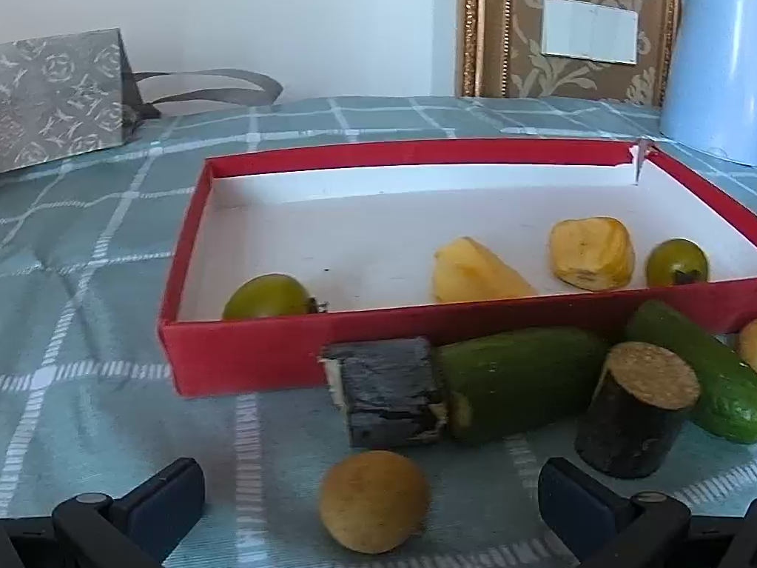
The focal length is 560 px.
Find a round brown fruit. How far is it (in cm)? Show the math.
Pixel: (375, 509)
Edge pixels: (319, 502), (431, 502)
Size in the image = 431 - 319 = 112 px
True size ≈ 3.0 cm
Depth = focal length * true size / size in the image = 560 * 3.0 / 112 = 15.0 cm
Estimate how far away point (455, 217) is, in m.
0.322
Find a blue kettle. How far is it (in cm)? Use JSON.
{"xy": [734, 60], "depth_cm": 45.8}
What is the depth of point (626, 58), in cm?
72.8
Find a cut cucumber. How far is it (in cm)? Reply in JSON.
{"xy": [519, 382], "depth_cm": 16.9}
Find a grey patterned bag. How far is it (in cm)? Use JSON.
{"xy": [7, 98], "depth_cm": 40.3}
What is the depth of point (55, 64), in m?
0.406
